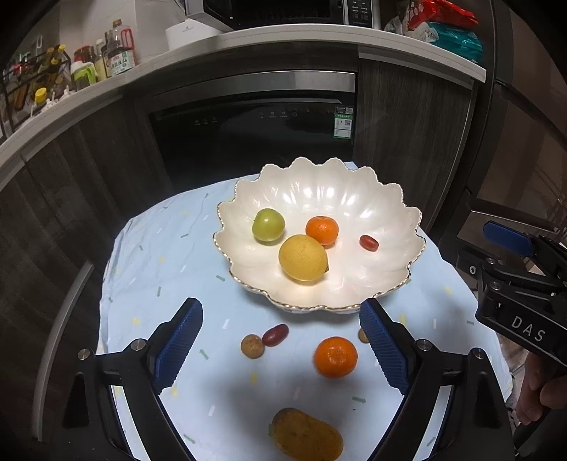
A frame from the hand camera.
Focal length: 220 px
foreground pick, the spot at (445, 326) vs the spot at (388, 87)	the spot at (445, 326)
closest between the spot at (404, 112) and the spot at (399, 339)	the spot at (399, 339)
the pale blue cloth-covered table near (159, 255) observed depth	32.9 centimeters
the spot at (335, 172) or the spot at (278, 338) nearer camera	the spot at (278, 338)
